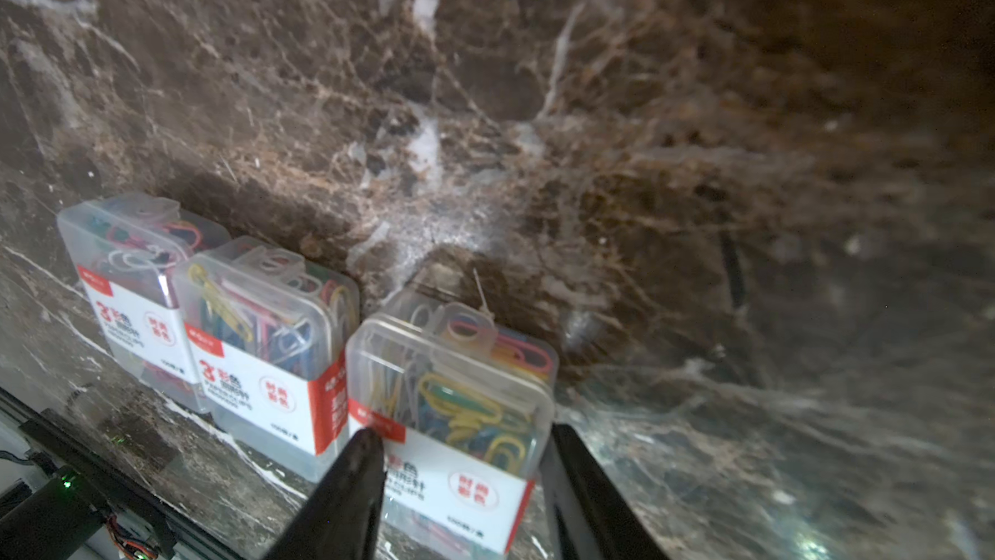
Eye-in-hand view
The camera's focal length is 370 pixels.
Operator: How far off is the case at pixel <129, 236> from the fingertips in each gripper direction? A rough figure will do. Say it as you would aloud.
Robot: Left one hundred nine millimetres / up thirty-three millimetres / forward forty-three millimetres
